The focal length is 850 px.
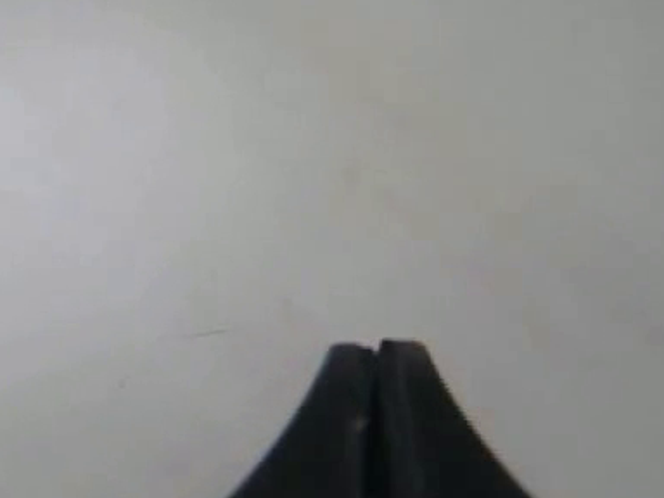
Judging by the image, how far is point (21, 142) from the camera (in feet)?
1.226

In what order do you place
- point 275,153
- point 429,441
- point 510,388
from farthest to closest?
1. point 275,153
2. point 510,388
3. point 429,441

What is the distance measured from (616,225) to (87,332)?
21.7 cm

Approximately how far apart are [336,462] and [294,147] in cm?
28.6

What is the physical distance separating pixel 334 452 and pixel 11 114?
0.331m

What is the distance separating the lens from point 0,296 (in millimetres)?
355

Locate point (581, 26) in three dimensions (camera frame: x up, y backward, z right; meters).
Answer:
(0.100, -0.371, 0.112)

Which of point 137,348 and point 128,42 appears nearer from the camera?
point 137,348

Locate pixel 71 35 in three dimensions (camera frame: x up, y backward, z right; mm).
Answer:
(97, -387, -117)

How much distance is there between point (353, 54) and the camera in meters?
0.375

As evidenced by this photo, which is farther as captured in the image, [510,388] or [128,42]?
[128,42]

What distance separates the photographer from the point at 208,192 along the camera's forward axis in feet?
1.185

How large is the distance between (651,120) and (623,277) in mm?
72

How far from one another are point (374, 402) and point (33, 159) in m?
0.307

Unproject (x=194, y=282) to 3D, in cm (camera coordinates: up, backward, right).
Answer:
(-1.3, -35.1, -5.5)

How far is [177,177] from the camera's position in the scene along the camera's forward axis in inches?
14.33

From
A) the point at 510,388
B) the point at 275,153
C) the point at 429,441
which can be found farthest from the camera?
the point at 275,153

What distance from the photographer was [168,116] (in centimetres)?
37.2

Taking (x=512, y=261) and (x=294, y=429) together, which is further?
(x=512, y=261)

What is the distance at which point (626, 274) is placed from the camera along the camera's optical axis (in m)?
0.340

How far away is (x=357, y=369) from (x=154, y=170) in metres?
0.274

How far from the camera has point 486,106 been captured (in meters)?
0.364

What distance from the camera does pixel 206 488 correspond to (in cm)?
33.0
